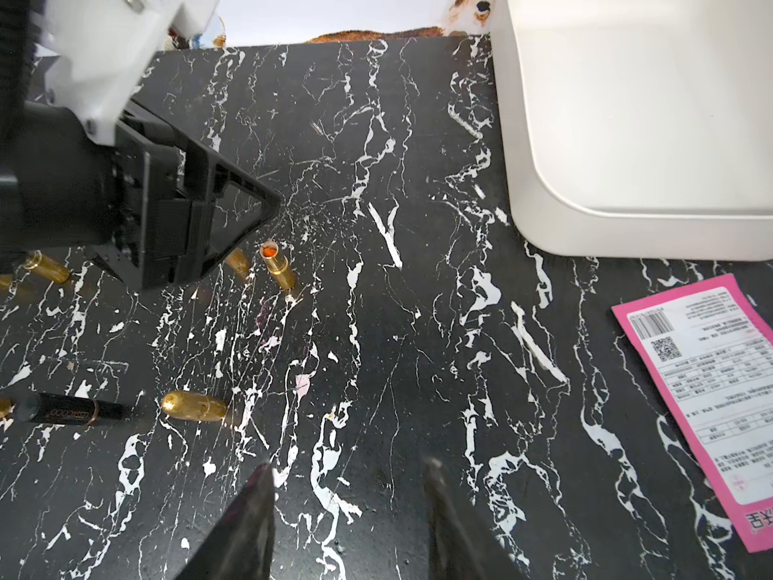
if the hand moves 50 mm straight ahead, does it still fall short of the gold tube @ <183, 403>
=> Yes
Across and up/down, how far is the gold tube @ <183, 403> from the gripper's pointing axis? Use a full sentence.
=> The in-plane displacement from the gripper axis to the gold tube @ <183, 403> amounts to 12.1 cm left and 8.1 cm down.
